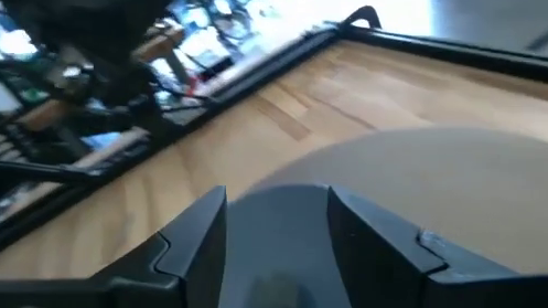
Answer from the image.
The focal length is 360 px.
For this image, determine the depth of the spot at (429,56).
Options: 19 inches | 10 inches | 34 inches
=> 19 inches
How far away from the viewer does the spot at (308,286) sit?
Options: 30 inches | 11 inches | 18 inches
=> 11 inches
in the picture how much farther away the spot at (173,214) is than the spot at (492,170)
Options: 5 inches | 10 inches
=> 5 inches
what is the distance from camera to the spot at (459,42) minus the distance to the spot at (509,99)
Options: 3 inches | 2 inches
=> 3 inches
